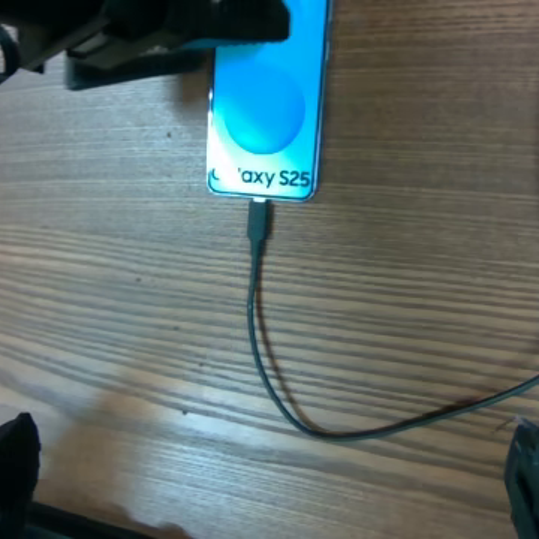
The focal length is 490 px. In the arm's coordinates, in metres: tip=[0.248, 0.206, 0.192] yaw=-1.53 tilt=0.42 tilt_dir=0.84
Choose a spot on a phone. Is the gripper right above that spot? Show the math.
Phone: pixel (267, 105)
Spot straight below the gripper: (381, 283)
Error right in the image ≈ -0.068 m
Error up in the image ≈ 0.103 m
Image right, in the arm's axes = (cos(yaw), sin(yaw)) = (cos(-1.53), sin(-1.53)) = (0.041, -0.999)
Image up, in the arm's axes = (-sin(yaw), cos(yaw)) = (0.999, 0.041)
Move = error right × image right + error up × image up = -0.068 × (0.041, -0.999) + 0.103 × (0.999, 0.041) = (0.100, 0.072) m
Goal = tip + move = (0.248, 0.206) + (0.100, 0.072) = (0.348, 0.278) m
Length of the move = √(0.100² + 0.072²) = 0.123 m
Lined up (within 0.02 m)? 0.123 ≥ 0.02, so no
